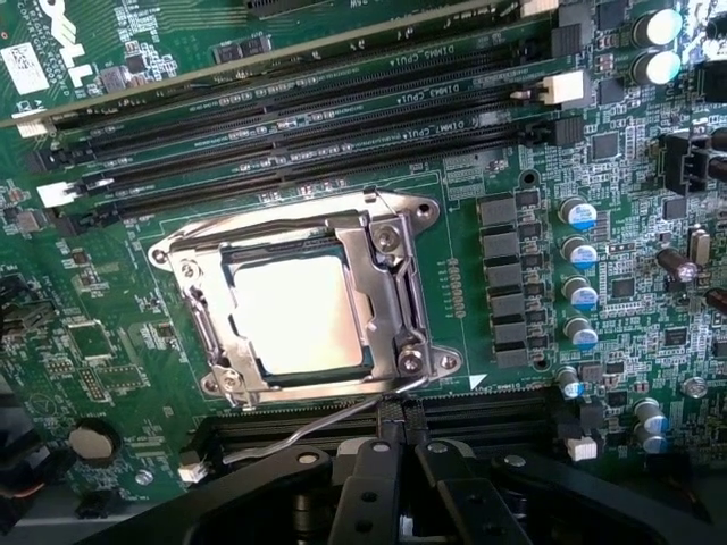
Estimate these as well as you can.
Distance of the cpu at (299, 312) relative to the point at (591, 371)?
0.104 m
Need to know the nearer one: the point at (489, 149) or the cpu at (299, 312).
the point at (489, 149)
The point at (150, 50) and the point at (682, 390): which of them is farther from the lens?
the point at (682, 390)
